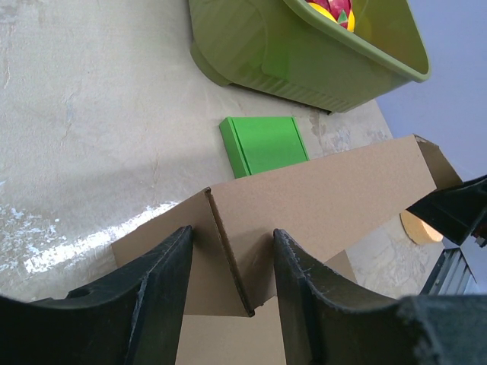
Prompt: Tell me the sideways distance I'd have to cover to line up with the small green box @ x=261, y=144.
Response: 27 millimeters to the right

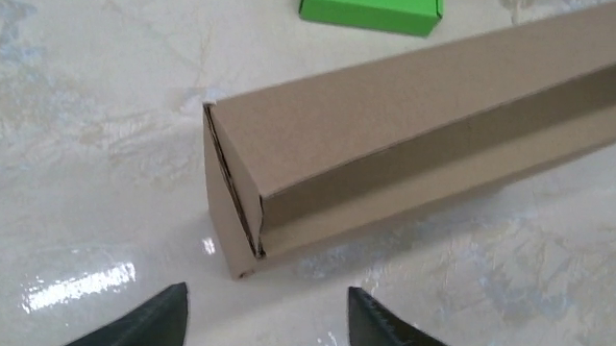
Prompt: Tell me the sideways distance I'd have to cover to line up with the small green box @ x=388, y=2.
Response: 98 millimeters to the right

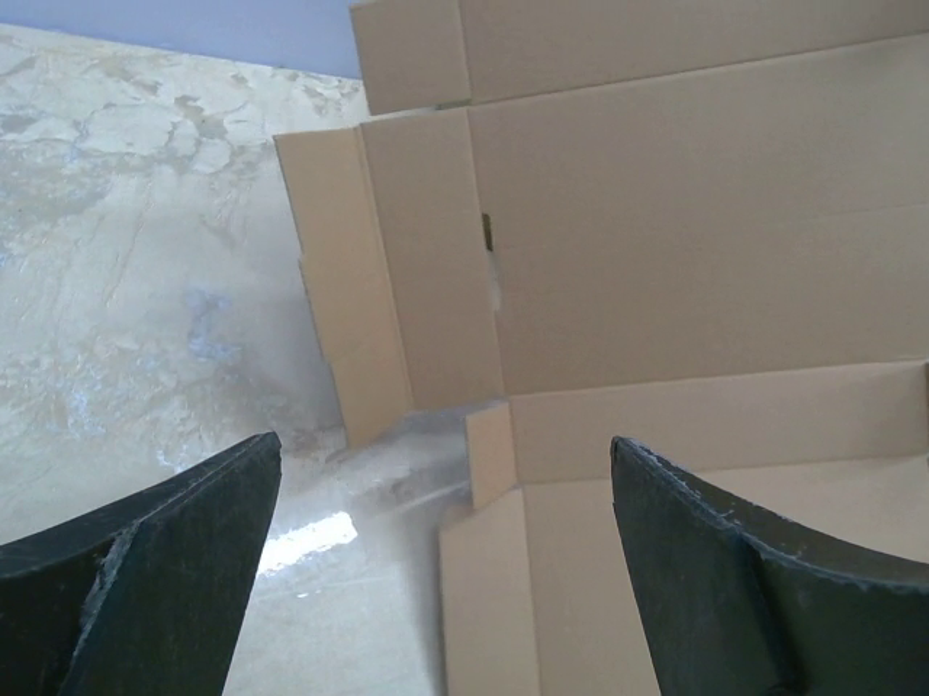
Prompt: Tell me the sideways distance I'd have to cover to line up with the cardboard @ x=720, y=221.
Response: 146 millimeters to the right

